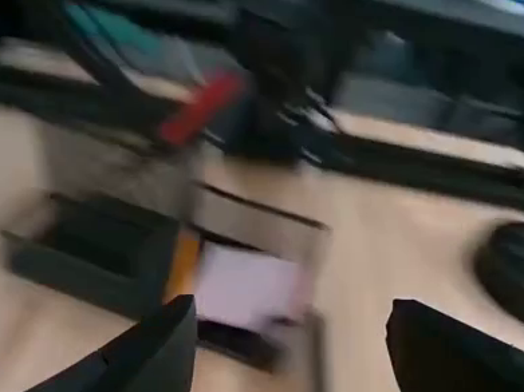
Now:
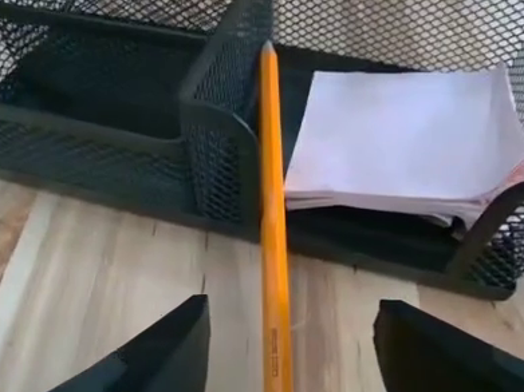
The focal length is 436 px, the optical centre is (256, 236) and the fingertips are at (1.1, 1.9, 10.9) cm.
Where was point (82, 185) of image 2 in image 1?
[79, 291]
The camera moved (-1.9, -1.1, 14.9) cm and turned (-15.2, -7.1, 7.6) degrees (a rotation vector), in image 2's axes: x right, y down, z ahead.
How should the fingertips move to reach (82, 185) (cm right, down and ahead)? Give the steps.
Match in image 1: (79, 291)
Lens distortion: small
With the camera's turn undone = (79, 291) rotated by (15.2, 7.1, -7.6) degrees = (141, 194)
Disparity in x = 141 − 82 = 59 px
Pixels from centre = 141 − 256 = -115 px
Depth = (focal length × move right − pixels from centre × move ahead) ÷ disparity = (436 × (-1.9) − (-115) × 14.9) ÷ 59 = (-828.4 − (-1713.5)) ÷ 59 = 885.1 ÷ 59 = 15.0 cm
Right of the camera = (x − centre x) × depth ÷ focal length = (82 − 256) × 15.0 ÷ 436 = -6.0 cm
Down from the camera = (y − centre y) × depth ÷ focal length = (185 − 236) × 15.0 ÷ 436 = -1.8 cm
From the fingertips = (right, down, depth) − fingertips = (-6.0, -1.8, 15.0) − (1.1, 1.9, 10.9) = (-7.1, -3.7, 4.1) cm
Between the fingers? no
